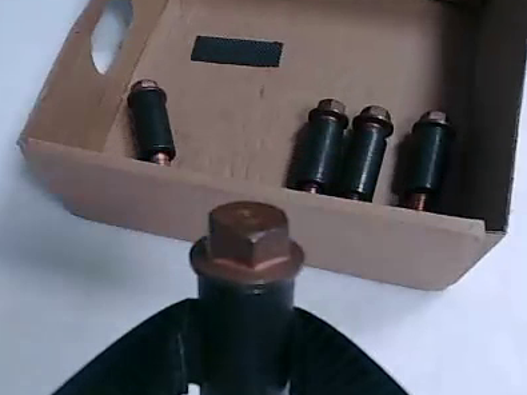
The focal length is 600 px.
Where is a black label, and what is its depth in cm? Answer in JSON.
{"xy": [236, 52], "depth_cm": 33.0}
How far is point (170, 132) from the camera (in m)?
0.299
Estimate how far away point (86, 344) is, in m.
0.269
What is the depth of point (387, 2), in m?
0.341
